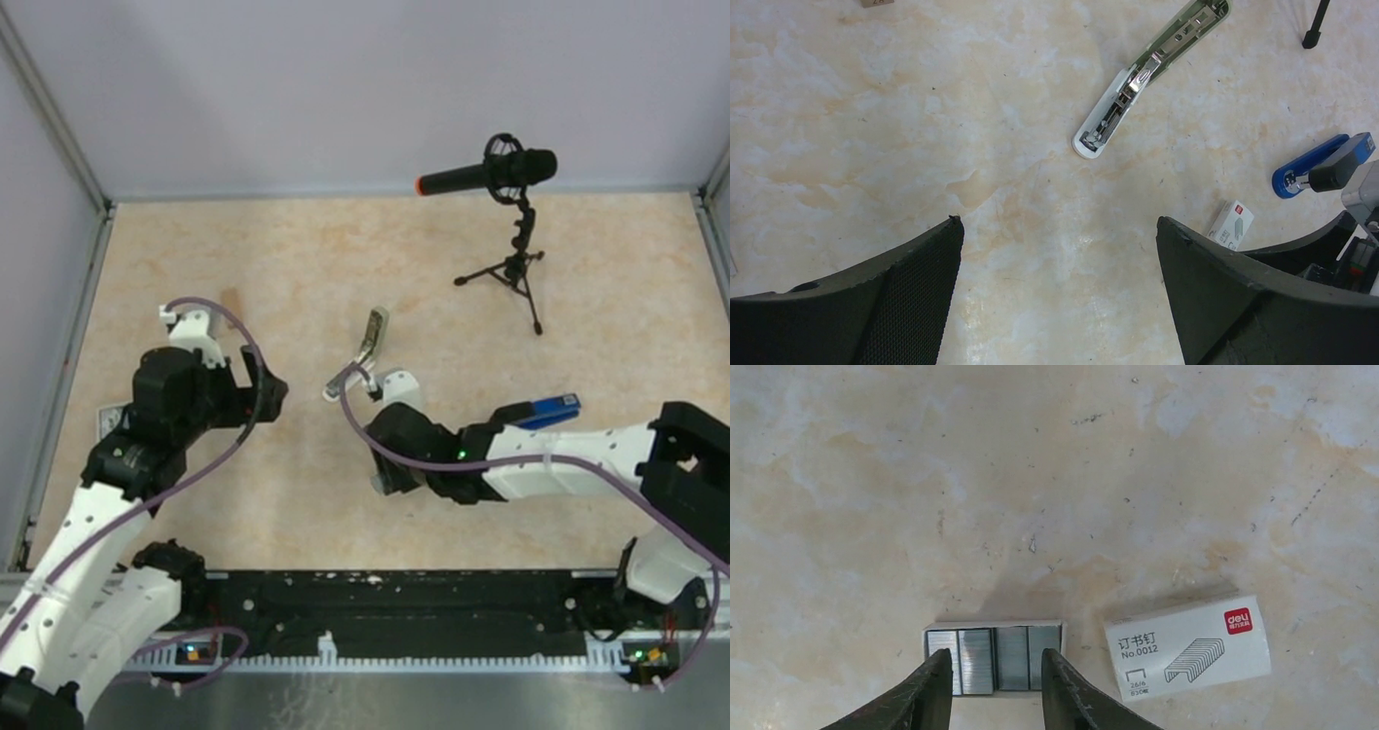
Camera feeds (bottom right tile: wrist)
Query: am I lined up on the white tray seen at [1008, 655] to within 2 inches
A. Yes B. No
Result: A. Yes
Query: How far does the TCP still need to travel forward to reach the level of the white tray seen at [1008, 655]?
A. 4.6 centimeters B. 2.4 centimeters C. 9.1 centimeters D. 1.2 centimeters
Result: D. 1.2 centimeters
